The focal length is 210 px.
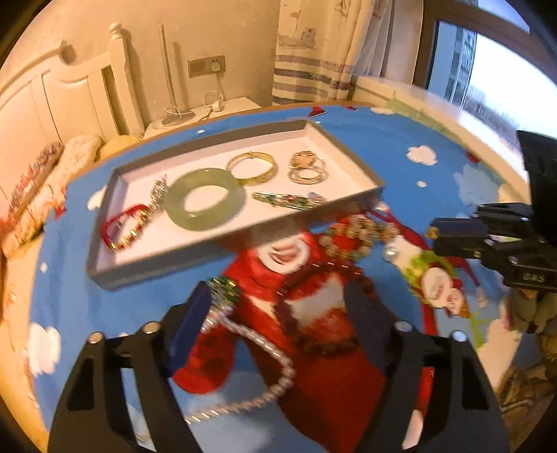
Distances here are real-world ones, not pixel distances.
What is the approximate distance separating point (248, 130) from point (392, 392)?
303 millimetres

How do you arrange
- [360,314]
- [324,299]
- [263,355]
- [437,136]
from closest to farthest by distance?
1. [360,314]
2. [263,355]
3. [324,299]
4. [437,136]

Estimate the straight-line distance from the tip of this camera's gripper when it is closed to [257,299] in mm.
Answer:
32

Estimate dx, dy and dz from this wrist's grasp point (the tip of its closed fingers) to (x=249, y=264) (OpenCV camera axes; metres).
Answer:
(-0.022, -0.007, 0.041)

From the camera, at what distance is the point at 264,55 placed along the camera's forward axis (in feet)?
2.631

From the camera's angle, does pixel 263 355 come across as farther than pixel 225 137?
No

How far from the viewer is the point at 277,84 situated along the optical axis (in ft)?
2.346

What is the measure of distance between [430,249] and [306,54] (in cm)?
78.7

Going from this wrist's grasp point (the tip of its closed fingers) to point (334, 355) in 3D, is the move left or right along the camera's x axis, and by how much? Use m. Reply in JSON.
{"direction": "right", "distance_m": 0.038}

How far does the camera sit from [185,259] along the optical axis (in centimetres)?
15.6

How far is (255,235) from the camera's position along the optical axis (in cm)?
16.9

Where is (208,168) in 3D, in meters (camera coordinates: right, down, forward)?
(-0.076, -0.066, 0.220)

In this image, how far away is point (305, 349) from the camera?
127 millimetres

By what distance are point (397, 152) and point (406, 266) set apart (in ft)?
0.729

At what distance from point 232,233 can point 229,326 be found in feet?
0.220

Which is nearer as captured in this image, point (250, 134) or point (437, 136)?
point (250, 134)

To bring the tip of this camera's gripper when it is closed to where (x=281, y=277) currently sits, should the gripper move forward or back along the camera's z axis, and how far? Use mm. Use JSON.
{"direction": "forward", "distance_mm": 33}

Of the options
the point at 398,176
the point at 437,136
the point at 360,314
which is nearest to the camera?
the point at 360,314

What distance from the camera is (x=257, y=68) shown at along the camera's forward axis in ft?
2.763

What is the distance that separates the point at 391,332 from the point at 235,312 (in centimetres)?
10.9

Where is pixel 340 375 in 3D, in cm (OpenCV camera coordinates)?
(4.2, 9.7, 11.5)

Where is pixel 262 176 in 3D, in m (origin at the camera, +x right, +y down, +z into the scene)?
(-0.017, -0.058, 0.230)

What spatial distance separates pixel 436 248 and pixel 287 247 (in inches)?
4.91

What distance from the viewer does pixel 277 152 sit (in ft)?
0.911

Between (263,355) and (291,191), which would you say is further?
(291,191)

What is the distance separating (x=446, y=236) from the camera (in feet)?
0.415

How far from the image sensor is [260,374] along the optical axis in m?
0.117
